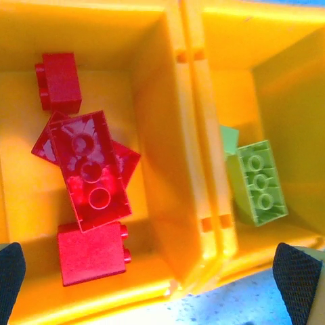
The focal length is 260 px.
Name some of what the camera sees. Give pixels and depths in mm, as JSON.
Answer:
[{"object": "long red brick", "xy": [91, 172], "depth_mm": 149}, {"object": "smaller red brick", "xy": [58, 81], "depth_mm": 157}, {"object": "lime green brick", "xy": [259, 181], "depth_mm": 224}]

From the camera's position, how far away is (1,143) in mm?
168

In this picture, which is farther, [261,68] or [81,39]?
[261,68]

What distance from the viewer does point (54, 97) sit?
155mm

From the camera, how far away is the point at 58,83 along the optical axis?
15.7 cm

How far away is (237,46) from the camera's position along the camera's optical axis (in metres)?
0.194

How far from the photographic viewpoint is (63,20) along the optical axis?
131 millimetres

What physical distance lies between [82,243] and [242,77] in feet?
0.644

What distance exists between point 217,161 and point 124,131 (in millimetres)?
88

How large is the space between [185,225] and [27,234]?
4.19 inches

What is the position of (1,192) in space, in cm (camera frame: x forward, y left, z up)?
(16.2, 10.3, -1.9)

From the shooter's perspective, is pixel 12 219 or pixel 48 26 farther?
pixel 12 219

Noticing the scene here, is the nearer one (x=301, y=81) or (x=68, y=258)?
(x=68, y=258)

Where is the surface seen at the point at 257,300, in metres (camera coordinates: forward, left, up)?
(0.235, -0.083, -0.121)

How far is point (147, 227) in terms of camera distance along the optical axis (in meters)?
0.201

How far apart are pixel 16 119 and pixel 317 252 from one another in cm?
18.1

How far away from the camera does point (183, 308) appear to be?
21.0 cm

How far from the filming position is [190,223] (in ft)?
0.470
